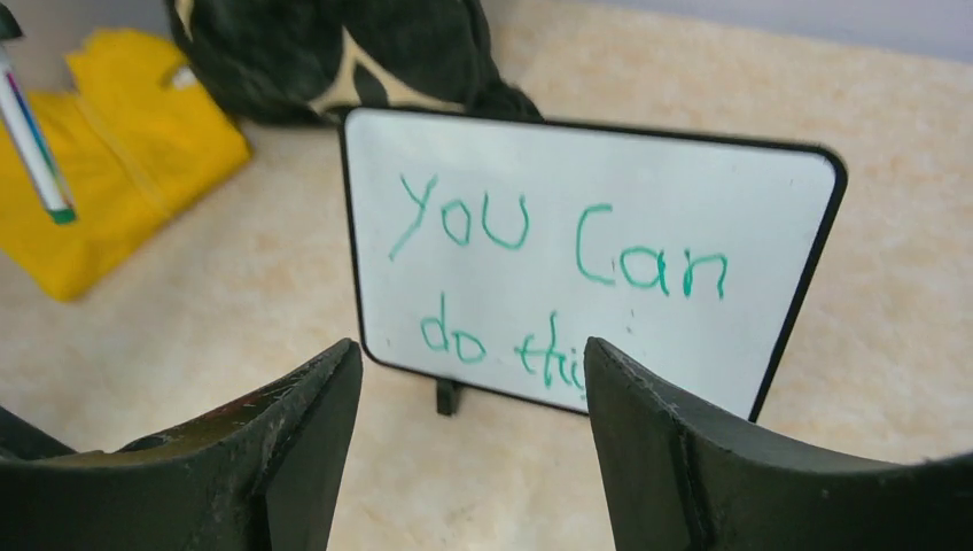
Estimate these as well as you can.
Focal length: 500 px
longest dimension the whiteboard
Use cm. Round it.
=> Approximately 30 cm
closer one? the marker / the whiteboard
=> The marker
